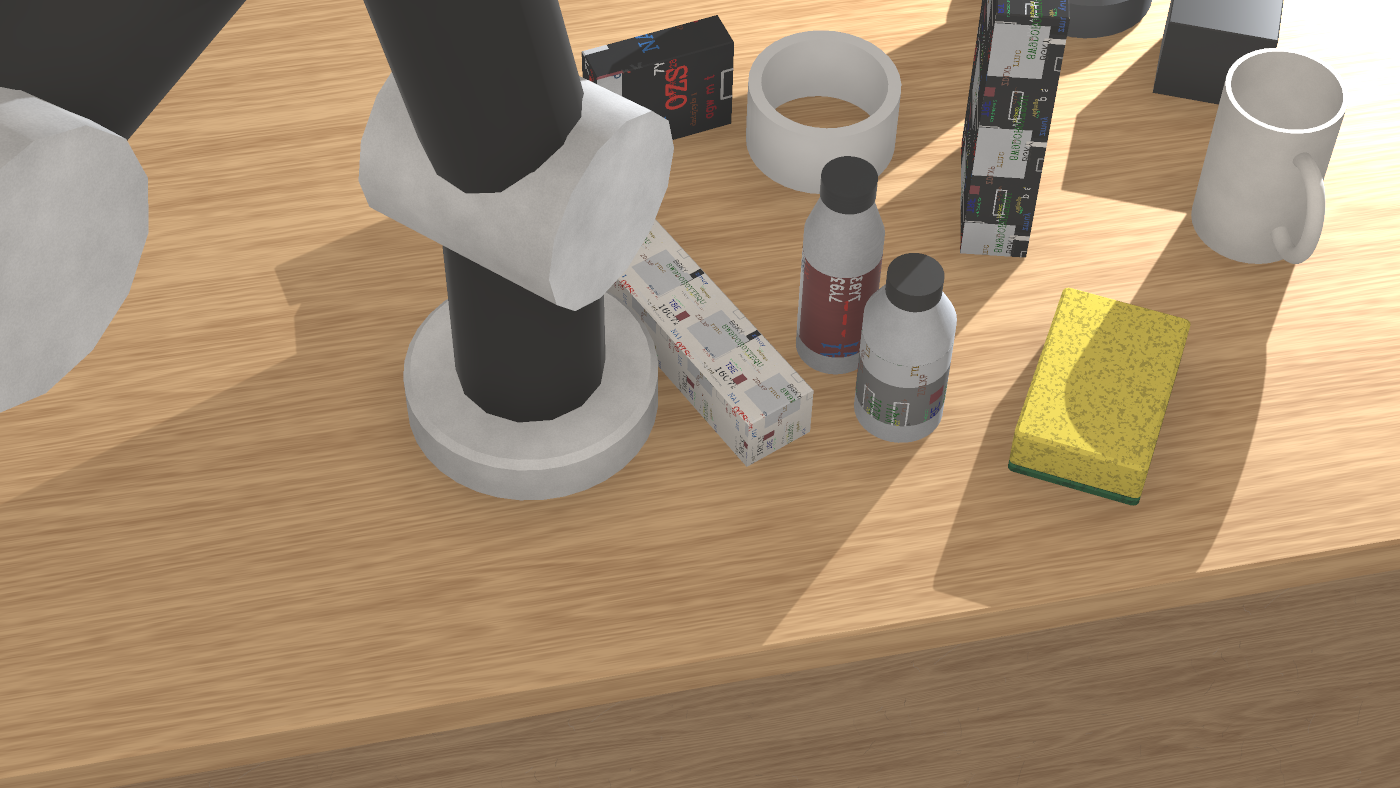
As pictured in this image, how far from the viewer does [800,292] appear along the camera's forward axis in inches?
51.21

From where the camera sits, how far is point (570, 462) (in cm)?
124.8

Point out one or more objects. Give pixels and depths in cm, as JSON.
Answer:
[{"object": "bottle", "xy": [839, 265], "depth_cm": 125.6}, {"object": "box", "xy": [672, 73], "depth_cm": 139.6}]

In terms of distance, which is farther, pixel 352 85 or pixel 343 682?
pixel 352 85

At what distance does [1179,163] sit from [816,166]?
0.227 m

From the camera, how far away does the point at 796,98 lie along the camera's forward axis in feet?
4.806

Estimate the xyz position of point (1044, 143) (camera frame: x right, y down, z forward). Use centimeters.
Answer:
(19.2, -13.9, 131.0)

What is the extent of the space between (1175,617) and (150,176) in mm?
1010

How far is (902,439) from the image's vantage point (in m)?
1.297

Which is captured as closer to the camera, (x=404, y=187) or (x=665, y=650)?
(x=404, y=187)

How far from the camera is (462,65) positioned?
3.342 ft

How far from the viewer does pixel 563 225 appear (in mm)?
1102

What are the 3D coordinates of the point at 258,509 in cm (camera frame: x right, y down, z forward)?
(-23.7, 6.2, 126.4)

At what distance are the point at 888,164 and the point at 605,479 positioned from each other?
0.966 feet

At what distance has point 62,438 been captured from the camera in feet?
4.240

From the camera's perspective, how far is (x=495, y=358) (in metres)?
1.223

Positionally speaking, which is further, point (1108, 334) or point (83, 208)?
point (1108, 334)

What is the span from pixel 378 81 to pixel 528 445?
331mm
